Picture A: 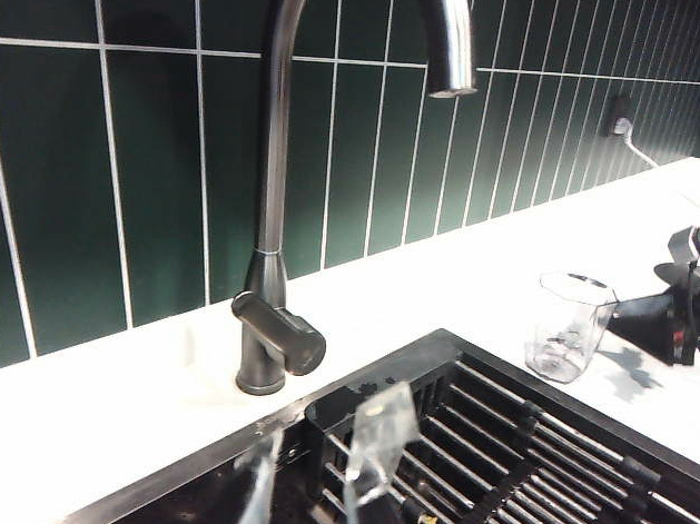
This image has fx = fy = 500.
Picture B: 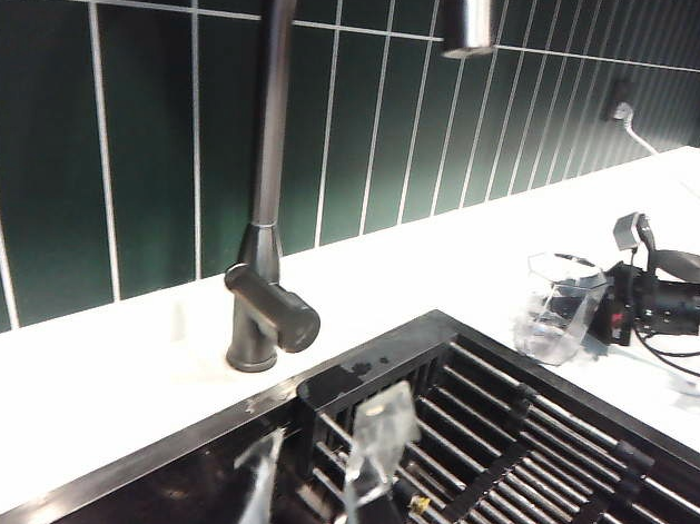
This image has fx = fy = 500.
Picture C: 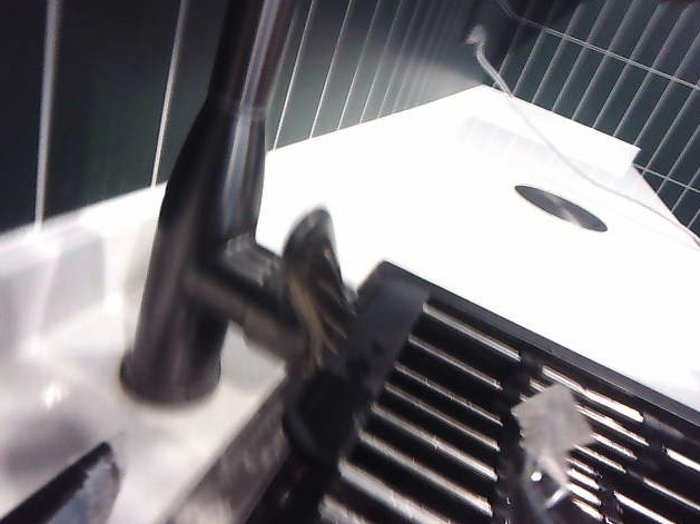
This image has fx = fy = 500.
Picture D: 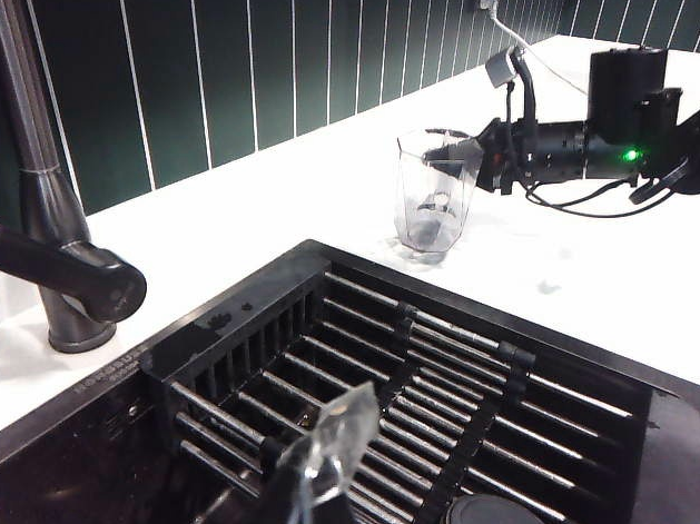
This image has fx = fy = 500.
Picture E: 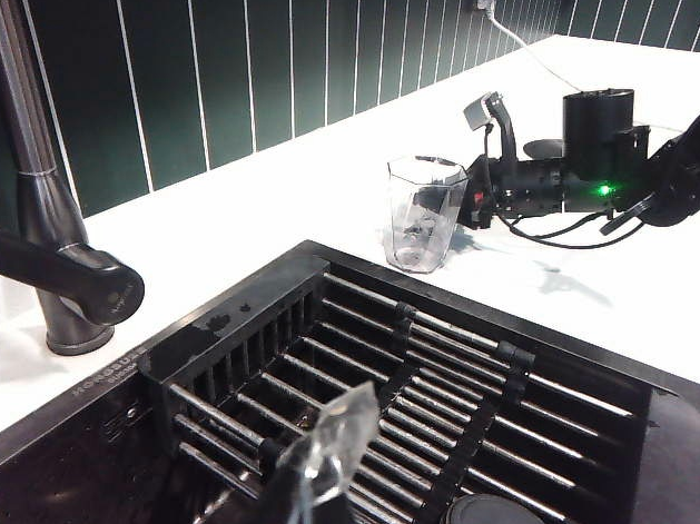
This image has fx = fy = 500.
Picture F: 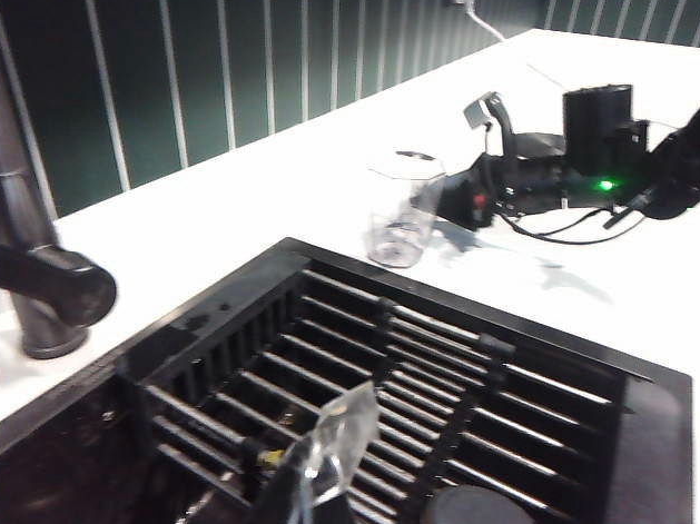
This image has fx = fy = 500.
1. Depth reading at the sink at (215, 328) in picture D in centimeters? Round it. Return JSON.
{"value_cm": 42}
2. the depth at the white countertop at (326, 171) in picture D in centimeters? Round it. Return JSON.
{"value_cm": 75}
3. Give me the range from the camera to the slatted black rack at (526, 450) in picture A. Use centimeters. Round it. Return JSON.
{"value_cm": 52}
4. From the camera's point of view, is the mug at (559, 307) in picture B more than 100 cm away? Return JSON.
{"value": false}
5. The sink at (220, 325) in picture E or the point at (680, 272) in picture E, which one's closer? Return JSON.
{"value": "sink at (220, 325) in picture E"}
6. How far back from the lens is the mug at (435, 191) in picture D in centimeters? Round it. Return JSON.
{"value_cm": 46}
